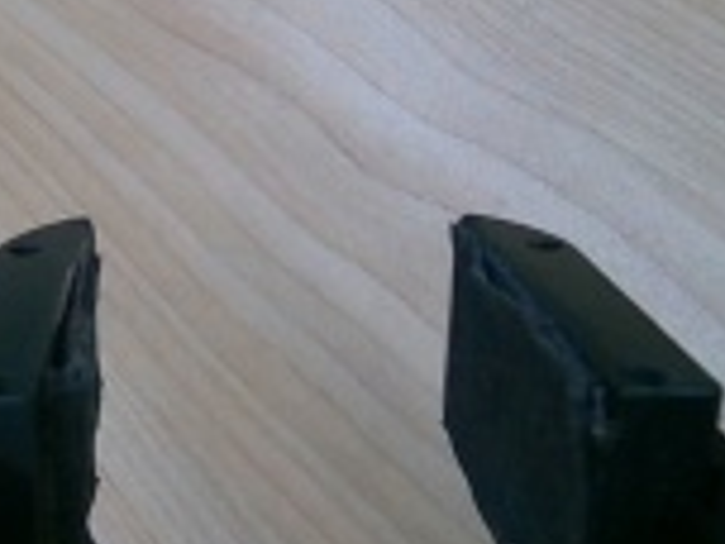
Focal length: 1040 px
### Is the surface at 651,431 farther from the camera than the surface at 250,541, or is it the other way around? Tell me briefly.
The surface at 250,541 is more distant.

### Can you see whether the surface at 555,322 or the surface at 345,384 is farther from the camera? Tell me briefly.
I think the surface at 345,384.

### So how far away from us is the surface at 345,107 in this picture in centimetres? Tell me briefly.
It's about 19.7 centimetres away.

